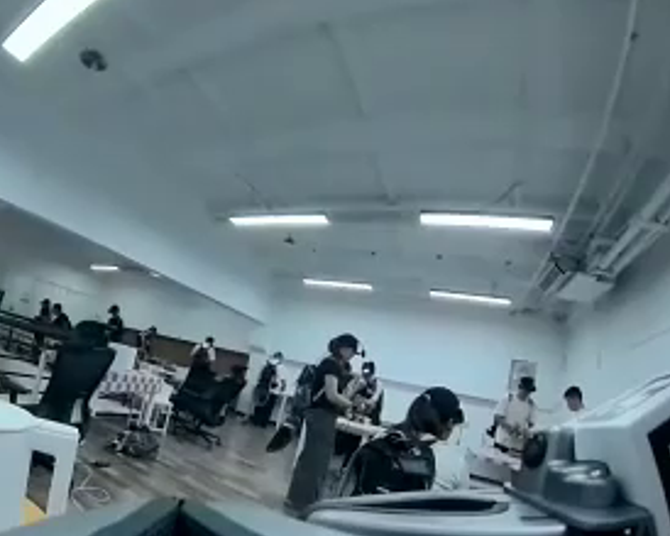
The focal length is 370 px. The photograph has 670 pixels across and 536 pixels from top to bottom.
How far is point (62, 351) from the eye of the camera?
1.644 meters

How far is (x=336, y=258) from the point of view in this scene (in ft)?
22.336

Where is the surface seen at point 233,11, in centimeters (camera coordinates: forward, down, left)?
(268.0, -209.2, 63.9)

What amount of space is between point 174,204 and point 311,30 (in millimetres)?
3415

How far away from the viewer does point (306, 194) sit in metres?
5.407

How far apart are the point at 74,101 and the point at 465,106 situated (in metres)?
4.063

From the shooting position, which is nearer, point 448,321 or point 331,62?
point 331,62

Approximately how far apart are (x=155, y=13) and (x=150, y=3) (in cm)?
10.2

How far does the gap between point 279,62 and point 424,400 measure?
3.025 m

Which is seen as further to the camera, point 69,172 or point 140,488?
point 69,172

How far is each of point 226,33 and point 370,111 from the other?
1562 millimetres

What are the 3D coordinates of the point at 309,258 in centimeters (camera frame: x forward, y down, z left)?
(663.8, -17.5, 43.7)

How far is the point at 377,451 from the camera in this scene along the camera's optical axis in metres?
1.359

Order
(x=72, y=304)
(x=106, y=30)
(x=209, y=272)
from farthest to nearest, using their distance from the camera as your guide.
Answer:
(x=209, y=272) > (x=72, y=304) > (x=106, y=30)

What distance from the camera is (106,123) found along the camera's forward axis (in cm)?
383.7

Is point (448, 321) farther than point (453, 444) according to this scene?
Yes

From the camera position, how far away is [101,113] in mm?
3718

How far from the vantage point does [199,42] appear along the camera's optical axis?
295.4 cm

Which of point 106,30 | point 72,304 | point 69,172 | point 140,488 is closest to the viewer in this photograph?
point 140,488

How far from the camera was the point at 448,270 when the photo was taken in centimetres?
678.0

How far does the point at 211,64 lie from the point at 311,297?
4.288 meters

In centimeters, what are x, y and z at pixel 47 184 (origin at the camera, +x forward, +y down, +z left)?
(316.4, -104.6, 299.1)

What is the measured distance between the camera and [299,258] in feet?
21.845
